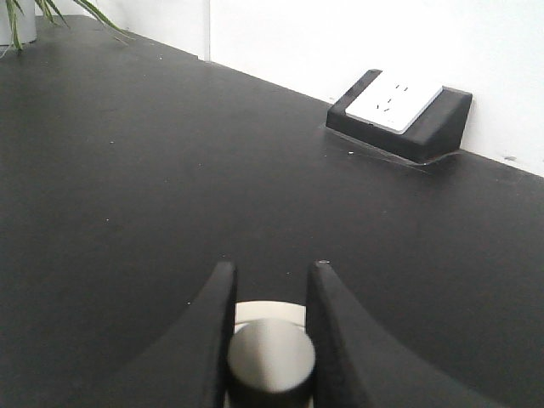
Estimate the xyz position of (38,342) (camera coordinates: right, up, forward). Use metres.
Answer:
(-0.130, -0.084, 0.232)

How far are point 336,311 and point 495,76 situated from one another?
0.468 m

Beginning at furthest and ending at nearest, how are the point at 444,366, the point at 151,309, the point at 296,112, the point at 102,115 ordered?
the point at 296,112 > the point at 102,115 > the point at 151,309 > the point at 444,366

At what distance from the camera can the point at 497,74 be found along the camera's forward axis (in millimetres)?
467

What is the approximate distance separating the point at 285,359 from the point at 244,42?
76.2 cm

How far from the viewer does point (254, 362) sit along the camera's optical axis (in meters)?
0.095

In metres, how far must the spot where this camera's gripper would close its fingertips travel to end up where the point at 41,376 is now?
0.164

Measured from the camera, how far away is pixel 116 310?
256 mm

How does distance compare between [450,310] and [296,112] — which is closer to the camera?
[450,310]

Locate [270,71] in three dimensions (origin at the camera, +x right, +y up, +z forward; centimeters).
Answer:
(-0.7, 21.1, 75.4)

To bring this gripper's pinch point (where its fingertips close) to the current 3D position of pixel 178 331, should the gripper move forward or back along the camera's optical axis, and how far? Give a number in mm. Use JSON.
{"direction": "back", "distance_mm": 39}

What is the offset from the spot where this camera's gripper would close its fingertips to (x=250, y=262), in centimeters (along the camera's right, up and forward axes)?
(-1.8, -2.3, 18.3)

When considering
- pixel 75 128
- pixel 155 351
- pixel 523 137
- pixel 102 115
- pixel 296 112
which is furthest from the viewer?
pixel 296 112

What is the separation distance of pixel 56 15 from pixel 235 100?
36.59 inches

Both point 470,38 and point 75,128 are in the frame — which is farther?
point 75,128

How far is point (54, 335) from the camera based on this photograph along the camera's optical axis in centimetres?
23.6

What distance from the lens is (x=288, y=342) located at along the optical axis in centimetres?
10.1

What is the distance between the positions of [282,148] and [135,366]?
1.415 ft

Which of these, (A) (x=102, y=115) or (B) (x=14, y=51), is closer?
(A) (x=102, y=115)

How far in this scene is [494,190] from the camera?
0.424 meters

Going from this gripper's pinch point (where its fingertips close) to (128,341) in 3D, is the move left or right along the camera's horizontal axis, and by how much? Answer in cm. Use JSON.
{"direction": "left", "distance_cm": 8.2}

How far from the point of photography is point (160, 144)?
48.6 centimetres

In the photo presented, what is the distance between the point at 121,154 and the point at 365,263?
288mm

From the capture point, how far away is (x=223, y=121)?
563mm

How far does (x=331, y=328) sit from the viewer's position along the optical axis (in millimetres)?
90

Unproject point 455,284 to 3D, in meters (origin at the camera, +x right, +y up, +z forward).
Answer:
(0.125, -0.066, 0.295)

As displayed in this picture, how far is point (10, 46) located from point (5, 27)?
0.140 ft
